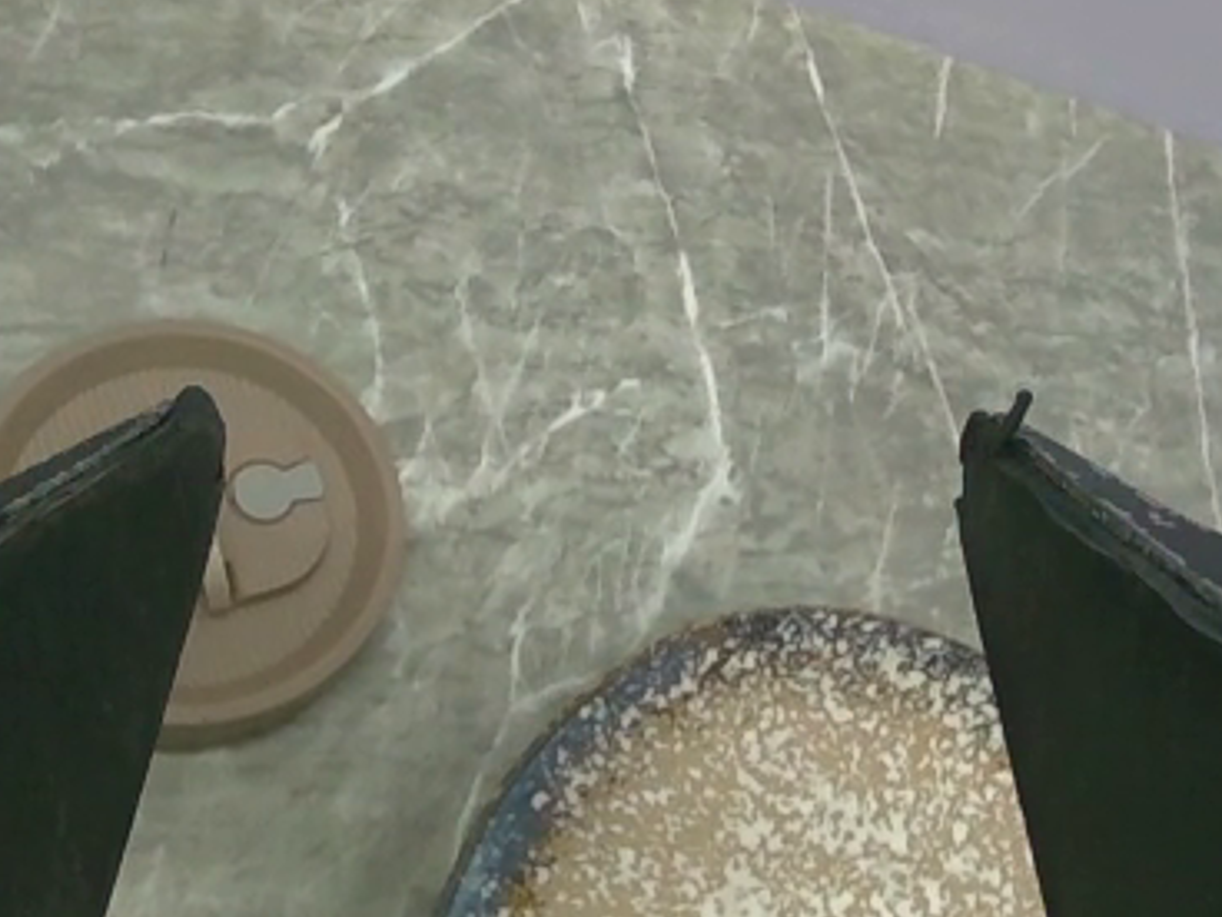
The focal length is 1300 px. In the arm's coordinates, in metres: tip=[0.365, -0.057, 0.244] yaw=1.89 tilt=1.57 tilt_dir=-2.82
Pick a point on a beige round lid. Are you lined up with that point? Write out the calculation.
Beige round lid: pixel (303, 563)
Going straight down, the gripper lands at: (200, 899)
Gap right in the picture: about 0.006 m
Gap up in the picture: about 0.081 m
Picture right, in the arm's axes = (cos(yaw), sin(yaw)) = (cos(1.89), sin(1.89)) = (-0.314, 0.949)
Picture up, in the arm's axes = (-sin(yaw), cos(yaw)) = (-0.949, -0.314)
Move = gap right * picture right + gap up * picture up = 0.006 * (-0.314, 0.949) + 0.081 * (-0.949, -0.314) = (-0.079, -0.020) m
Goal = tip + move = (0.365, -0.057) + (-0.079, -0.020) = (0.286, -0.077) m
Distance to move = sqrt((-0.079)^2 + (-0.020)^2) = 0.081 m
Lined up (within 0.02 m)? 0.081 >= 0.02, so no
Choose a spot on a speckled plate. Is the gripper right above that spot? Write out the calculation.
Speckled plate: pixel (755, 855)
Going straight down, the gripper lands at: (200, 899)
Gap right in the picture: about 0.148 m
Gap up in the picture: about 0.028 m
Picture right, in the arm's axes = (cos(yaw), sin(yaw)) = (cos(1.89), sin(1.89)) = (-0.314, 0.949)
Picture up, in the arm's axes = (-sin(yaw), cos(yaw)) = (-0.949, -0.314)
Move = gap right * picture right + gap up * picture up = 0.148 * (-0.314, 0.949) + 0.028 * (-0.949, -0.314) = (-0.073, 0.132) m
Goal = tip + move = (0.365, -0.057) + (-0.073, 0.132) = (0.292, 0.075) m
Distance to move = sqrt((-0.073)^2 + 0.132^2) = 0.151 m
Lined up (within 0.02 m)? 0.151 >= 0.02, so no
